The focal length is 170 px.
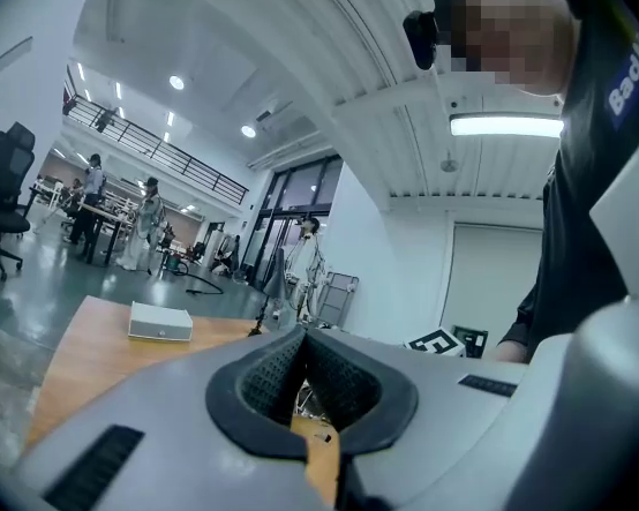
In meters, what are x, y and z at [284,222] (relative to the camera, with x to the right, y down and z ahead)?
(-1.000, -0.957, 4.824)

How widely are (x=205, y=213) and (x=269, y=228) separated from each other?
8.124 ft

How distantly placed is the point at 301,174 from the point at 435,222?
387.2cm

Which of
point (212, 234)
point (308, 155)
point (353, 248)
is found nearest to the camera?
point (353, 248)

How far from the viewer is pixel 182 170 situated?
3.966 metres

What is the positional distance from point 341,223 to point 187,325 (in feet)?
10.676

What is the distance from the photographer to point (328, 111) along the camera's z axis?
1400 millimetres

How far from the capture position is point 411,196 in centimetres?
277.2

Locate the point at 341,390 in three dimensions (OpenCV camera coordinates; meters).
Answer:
(0.012, 0.065, 0.073)

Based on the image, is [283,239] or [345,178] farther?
[283,239]

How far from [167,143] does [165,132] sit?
0.408 metres

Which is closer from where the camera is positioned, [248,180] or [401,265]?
[401,265]

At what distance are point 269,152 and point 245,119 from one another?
131.7cm

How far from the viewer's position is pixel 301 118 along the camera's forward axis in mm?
3589

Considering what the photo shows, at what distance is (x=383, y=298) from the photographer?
269.0 cm

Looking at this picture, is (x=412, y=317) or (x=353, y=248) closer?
(x=412, y=317)

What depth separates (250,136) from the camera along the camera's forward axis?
441.7 cm

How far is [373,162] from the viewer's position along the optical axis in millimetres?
2228

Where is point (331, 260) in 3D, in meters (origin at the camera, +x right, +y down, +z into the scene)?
(0.236, 0.091, 3.374)

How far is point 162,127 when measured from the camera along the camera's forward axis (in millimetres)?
3098

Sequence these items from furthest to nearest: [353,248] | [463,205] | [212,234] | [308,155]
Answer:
[212,234]
[308,155]
[353,248]
[463,205]

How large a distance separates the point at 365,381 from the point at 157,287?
9.938 feet

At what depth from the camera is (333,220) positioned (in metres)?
3.630
